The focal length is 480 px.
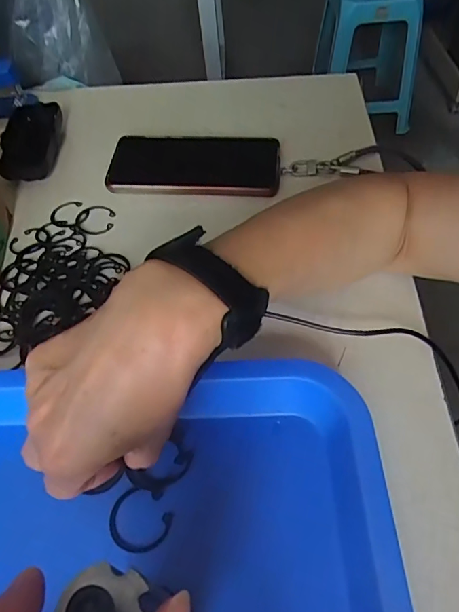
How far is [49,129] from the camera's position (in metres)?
0.475

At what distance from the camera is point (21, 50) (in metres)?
0.541

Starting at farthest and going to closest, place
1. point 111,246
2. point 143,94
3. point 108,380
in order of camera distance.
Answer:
point 143,94
point 111,246
point 108,380

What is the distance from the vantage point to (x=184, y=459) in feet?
0.982

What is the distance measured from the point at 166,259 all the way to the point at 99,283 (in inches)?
6.78

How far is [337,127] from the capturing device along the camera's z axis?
502mm

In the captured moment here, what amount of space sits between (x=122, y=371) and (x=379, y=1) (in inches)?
62.29

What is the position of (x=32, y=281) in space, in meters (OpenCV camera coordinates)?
(-0.163, -0.020, 0.393)

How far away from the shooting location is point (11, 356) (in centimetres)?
35.3

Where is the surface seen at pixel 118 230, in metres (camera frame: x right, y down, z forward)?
(-0.100, -0.068, 0.427)

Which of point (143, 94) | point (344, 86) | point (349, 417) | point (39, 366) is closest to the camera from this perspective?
point (39, 366)

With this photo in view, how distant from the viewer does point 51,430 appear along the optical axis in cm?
21.9

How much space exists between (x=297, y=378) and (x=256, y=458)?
59 mm

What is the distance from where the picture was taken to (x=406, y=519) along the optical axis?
27.2cm

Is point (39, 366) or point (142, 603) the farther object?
point (39, 366)

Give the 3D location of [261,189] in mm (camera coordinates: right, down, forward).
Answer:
(29, -107, 435)

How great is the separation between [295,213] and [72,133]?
35.7 centimetres

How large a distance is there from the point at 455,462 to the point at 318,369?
10.4 centimetres

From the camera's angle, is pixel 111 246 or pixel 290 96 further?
pixel 290 96

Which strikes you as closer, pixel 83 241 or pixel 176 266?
pixel 176 266

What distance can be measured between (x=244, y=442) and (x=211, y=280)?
0.130 metres

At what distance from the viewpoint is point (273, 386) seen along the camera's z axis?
30.2cm

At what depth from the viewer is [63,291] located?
38.3 cm
